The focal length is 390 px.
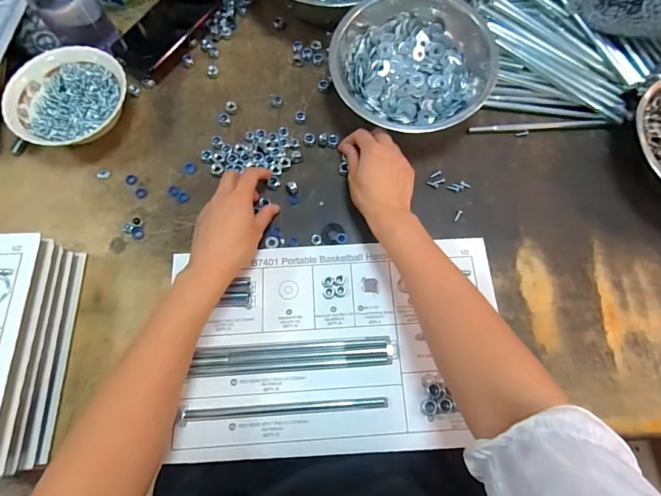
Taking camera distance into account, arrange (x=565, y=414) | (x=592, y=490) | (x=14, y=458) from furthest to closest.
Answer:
(x=14, y=458) → (x=565, y=414) → (x=592, y=490)

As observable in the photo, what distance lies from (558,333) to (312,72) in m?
0.474

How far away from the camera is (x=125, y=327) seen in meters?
0.459

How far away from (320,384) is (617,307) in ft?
1.196

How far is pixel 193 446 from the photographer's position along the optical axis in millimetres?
413

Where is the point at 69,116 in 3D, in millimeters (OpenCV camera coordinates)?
(-344, -174, 518)

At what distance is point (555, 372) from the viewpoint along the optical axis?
17.47 inches

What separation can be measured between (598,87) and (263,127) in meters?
0.472

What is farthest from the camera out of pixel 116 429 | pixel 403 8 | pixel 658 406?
pixel 403 8

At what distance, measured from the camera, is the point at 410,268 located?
15.66 inches

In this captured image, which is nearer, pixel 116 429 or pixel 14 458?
pixel 116 429

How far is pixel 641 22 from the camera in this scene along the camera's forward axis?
0.489m

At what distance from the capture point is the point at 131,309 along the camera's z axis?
0.467m

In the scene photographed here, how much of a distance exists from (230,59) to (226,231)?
31.2cm

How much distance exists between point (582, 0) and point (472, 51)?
165 mm

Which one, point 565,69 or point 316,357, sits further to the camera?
point 565,69

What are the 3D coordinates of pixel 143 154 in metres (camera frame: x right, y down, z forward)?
(-0.252, -0.126, 0.527)

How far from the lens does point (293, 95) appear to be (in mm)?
554

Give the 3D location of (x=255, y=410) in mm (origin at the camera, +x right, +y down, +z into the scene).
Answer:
(-81, 173, 427)

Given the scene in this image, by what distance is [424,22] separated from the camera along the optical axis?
1.757ft

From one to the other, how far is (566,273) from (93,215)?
59.4cm

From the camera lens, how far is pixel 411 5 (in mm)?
537

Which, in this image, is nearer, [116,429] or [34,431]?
[116,429]
